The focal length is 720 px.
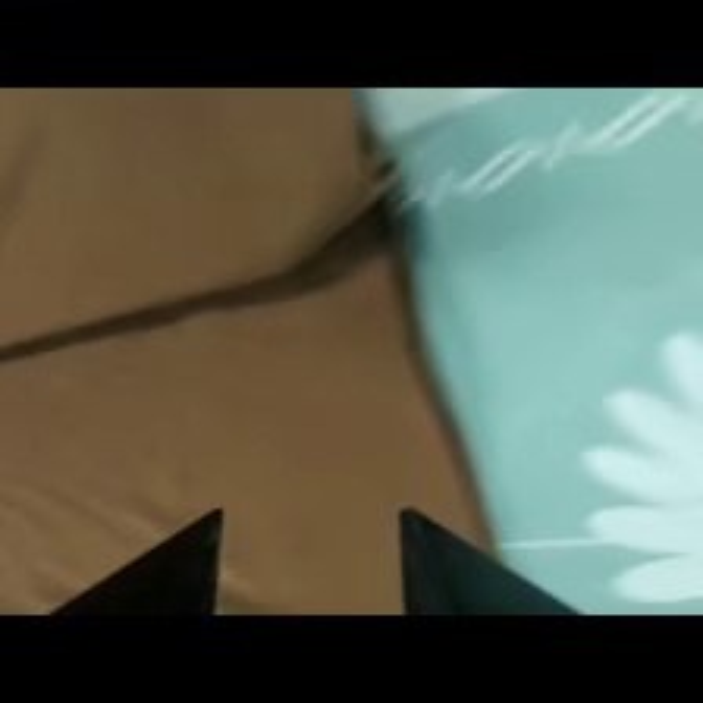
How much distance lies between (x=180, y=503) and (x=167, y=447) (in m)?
0.028

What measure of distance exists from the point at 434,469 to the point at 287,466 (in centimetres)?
6.3

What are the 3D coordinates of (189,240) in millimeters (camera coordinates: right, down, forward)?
(-43, -56, 267)

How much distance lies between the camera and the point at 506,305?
0.215 meters

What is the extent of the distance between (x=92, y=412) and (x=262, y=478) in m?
0.095

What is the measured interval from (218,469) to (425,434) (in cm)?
9.9

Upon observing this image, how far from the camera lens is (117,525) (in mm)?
358

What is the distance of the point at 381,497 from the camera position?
265 mm

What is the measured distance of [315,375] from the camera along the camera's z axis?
0.261m

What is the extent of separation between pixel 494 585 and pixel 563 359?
9.1cm

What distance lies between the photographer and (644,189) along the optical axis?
0.185 meters

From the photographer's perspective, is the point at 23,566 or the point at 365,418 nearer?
the point at 365,418

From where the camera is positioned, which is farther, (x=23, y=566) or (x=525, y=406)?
(x=23, y=566)

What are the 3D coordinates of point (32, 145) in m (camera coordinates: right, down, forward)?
(-0.109, -0.098, 0.288)

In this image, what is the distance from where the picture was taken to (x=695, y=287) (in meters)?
0.187

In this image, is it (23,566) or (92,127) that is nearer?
(92,127)

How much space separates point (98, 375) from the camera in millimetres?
323

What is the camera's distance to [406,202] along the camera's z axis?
0.219 m

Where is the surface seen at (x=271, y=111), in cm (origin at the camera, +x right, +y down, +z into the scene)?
(-1.1, -8.9, 23.0)

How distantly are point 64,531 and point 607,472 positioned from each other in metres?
0.280

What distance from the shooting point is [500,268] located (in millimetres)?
212
